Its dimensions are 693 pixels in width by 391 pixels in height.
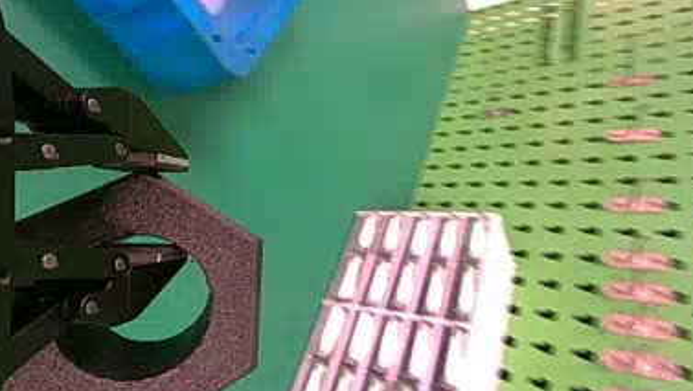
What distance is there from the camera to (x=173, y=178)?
1.265ft

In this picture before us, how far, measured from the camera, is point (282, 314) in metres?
0.509

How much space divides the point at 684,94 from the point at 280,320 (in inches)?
31.15

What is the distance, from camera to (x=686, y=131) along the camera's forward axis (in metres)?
0.656

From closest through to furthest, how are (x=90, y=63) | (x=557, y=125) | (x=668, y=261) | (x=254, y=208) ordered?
(x=90, y=63)
(x=254, y=208)
(x=668, y=261)
(x=557, y=125)

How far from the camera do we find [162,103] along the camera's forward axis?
37.7 cm

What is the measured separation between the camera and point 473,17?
1179 millimetres

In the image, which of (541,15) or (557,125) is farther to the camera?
(541,15)

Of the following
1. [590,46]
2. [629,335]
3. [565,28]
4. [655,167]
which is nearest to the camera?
[629,335]

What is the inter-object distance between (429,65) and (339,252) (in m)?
0.537

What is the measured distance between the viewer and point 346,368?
0.502m

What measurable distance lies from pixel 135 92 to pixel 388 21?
21.71 inches

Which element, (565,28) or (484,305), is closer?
(484,305)

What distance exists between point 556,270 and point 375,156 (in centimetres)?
34.7

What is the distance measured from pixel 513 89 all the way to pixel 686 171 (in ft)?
1.281

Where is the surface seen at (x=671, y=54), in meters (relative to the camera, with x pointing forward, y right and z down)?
(0.769, 0.632, -0.275)

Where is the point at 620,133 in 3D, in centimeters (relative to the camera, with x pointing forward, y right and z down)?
(70.8, 49.1, -11.2)

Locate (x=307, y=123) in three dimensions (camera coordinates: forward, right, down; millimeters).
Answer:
(559, -54, -100)

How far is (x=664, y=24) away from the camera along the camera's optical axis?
82.4cm

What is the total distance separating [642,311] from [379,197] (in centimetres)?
42.3

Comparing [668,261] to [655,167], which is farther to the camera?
[655,167]

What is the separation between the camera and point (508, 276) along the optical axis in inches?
23.54

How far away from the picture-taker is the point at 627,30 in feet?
2.825
